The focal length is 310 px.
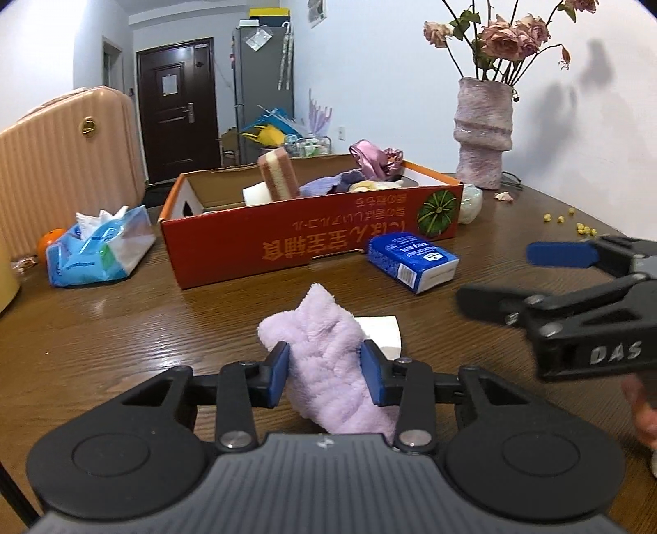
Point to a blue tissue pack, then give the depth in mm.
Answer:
[412, 261], 258 mm

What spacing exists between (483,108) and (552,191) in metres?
0.300

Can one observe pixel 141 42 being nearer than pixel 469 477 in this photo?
No

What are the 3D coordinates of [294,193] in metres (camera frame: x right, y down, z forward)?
(-0.035, -0.085, 0.315)

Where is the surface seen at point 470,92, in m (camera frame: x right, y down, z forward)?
(0.292, -0.371, 0.498)

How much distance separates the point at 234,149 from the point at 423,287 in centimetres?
393.4

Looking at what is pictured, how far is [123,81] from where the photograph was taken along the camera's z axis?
104.47 inches

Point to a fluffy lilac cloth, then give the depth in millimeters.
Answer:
[324,341], 157 millimeters

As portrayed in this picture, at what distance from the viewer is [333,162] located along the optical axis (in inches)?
19.31

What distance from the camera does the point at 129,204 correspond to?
0.391 metres

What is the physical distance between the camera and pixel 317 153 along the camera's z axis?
1.901m

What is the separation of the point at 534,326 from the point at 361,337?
0.087 metres

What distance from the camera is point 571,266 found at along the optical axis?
0.564ft

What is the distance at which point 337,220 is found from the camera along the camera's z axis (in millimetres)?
291

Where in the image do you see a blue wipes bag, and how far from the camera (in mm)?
[96,248], 271 mm

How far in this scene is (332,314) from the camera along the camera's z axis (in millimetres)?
167

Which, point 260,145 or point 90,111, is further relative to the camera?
point 260,145

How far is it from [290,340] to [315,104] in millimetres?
2360

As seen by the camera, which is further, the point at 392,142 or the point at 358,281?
the point at 392,142

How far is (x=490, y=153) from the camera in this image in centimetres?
54.6

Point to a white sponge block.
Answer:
(384, 330)

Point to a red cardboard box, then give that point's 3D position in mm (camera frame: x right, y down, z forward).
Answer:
(304, 242), at (-22, -30, 292)
